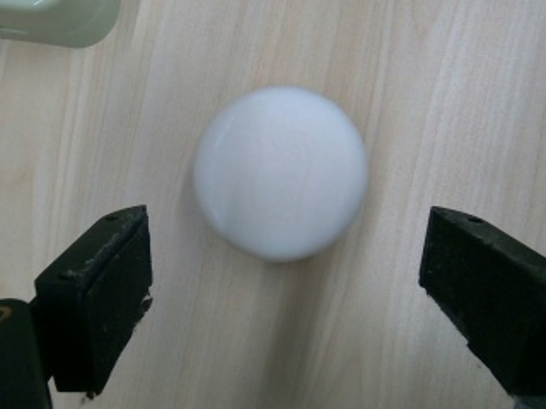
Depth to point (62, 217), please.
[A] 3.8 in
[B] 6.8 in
B

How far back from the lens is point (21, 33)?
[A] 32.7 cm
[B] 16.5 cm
B

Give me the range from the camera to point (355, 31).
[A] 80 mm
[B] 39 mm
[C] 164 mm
C

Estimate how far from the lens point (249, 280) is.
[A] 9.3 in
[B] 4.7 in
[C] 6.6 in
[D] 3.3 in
C

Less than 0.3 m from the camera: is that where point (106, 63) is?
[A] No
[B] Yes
B

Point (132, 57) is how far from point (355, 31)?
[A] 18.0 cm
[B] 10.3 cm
B

